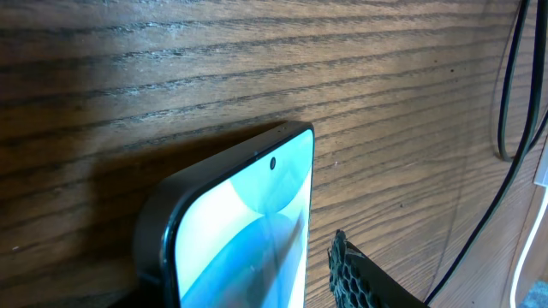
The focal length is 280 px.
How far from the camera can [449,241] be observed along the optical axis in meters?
0.240

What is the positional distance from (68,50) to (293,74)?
65 millimetres

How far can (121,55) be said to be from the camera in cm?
6.8

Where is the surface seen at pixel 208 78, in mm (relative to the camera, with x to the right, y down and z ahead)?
(-20, -23, 82)

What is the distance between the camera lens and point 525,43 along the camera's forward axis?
225mm

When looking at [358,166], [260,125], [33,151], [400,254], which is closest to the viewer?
[33,151]

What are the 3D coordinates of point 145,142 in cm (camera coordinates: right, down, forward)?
(-3.6, -0.3, 7.6)

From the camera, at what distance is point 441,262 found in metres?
0.244

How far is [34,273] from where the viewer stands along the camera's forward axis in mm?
69

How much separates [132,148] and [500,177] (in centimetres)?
34.0

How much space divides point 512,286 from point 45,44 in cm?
64.2

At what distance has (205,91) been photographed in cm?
8.2

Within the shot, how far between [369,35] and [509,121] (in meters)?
0.225

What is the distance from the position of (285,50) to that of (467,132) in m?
0.178

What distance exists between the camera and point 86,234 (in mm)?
74

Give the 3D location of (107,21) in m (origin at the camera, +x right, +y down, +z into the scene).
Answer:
(-0.039, -0.031, 0.065)

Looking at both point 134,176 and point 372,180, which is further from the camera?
point 372,180

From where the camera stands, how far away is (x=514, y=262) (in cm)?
44.6

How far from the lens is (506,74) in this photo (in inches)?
8.16

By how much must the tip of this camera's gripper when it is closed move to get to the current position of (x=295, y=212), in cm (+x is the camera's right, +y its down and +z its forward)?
(0.8, -1.4, 0.0)

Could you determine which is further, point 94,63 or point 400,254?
point 400,254

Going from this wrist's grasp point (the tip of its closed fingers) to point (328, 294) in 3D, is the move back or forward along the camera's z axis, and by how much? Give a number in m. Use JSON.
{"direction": "forward", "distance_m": 0.055}

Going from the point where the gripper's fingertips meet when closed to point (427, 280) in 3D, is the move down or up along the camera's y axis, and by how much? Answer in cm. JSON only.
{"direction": "down", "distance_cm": 7.4}

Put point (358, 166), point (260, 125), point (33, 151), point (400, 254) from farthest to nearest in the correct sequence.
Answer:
point (400, 254) > point (358, 166) > point (260, 125) > point (33, 151)

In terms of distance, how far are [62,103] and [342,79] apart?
0.308 feet

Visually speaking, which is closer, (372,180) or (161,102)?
(161,102)

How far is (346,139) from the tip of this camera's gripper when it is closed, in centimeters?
6.0
